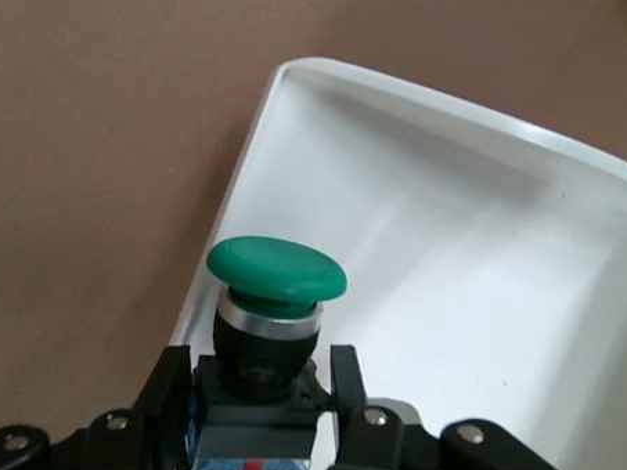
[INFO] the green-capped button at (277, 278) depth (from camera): 13 cm
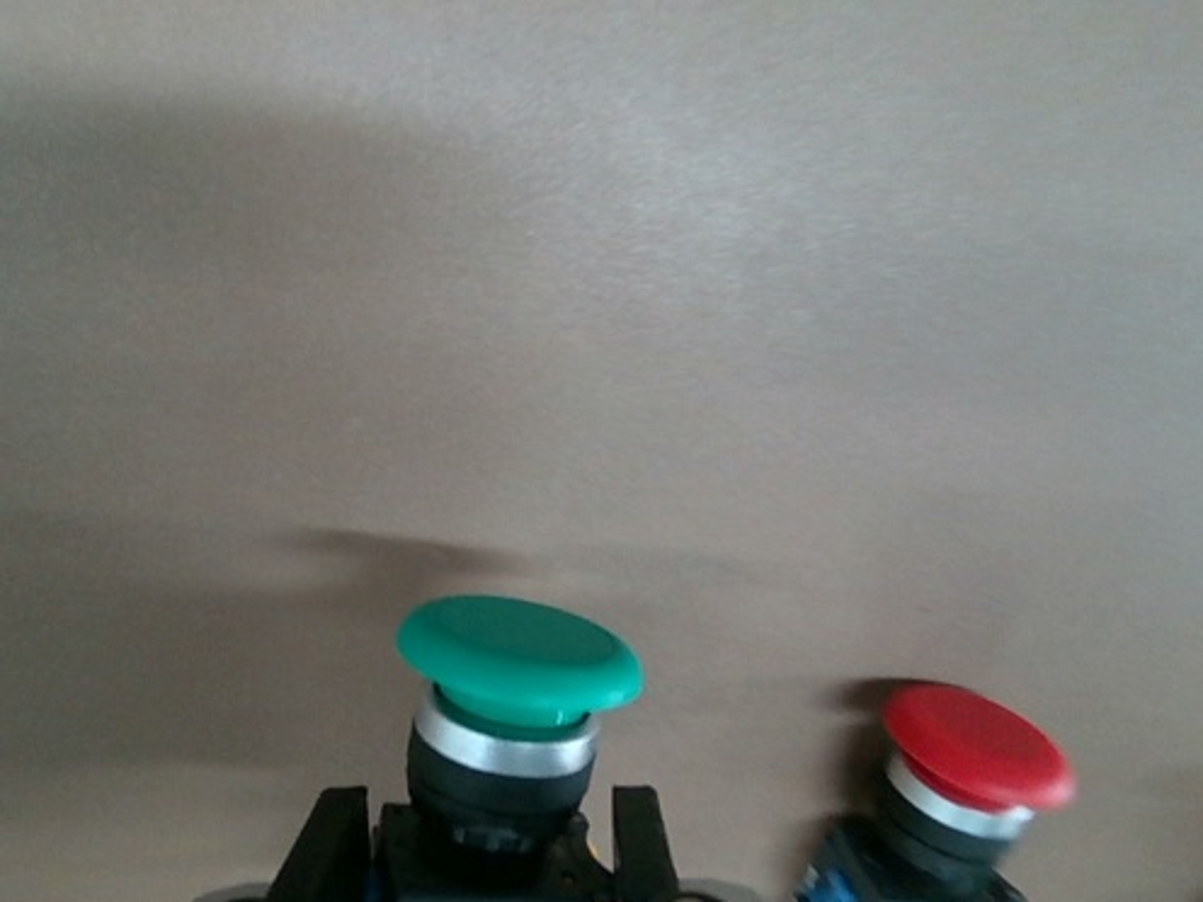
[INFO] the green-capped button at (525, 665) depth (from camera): 13 cm
